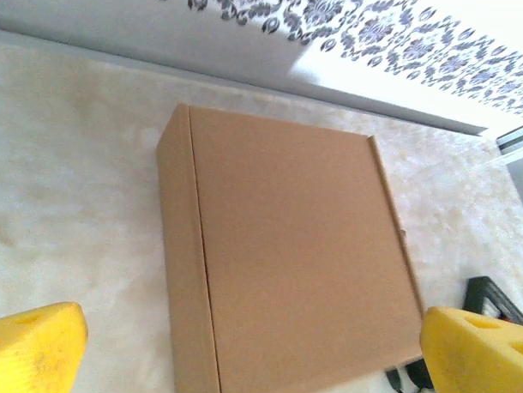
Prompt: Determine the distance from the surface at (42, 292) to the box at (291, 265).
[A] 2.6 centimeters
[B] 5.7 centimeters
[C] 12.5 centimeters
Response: C

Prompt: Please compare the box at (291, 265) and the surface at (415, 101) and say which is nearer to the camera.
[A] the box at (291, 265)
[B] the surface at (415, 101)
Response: A

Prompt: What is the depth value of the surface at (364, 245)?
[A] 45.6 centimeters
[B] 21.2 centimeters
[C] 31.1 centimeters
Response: B

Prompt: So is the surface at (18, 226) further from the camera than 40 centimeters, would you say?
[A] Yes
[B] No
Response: B

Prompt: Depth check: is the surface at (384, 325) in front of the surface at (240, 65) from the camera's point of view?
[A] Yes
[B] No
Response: A

